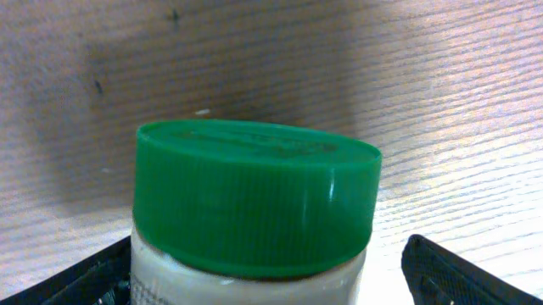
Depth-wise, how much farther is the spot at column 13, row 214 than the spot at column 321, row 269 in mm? 32 mm
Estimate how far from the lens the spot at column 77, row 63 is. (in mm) 96 mm
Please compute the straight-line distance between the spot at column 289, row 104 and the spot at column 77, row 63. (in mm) 78 mm
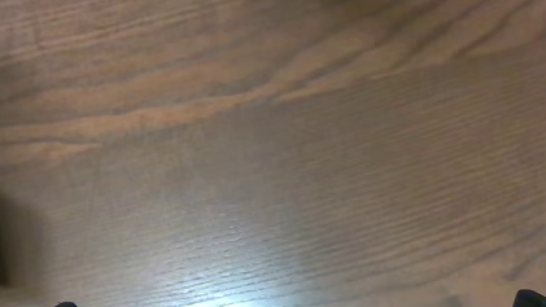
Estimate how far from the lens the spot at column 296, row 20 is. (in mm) 331 mm
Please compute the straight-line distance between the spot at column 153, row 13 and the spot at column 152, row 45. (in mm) 25 mm
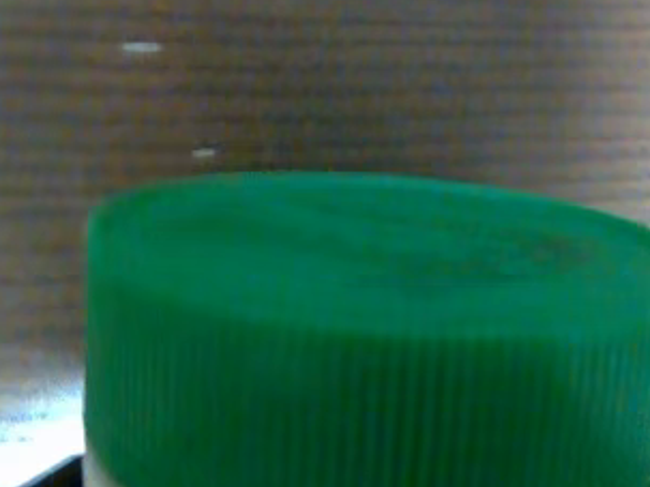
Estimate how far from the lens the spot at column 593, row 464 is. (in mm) 87 mm
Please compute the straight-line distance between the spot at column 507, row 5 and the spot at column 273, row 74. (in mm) 38 mm
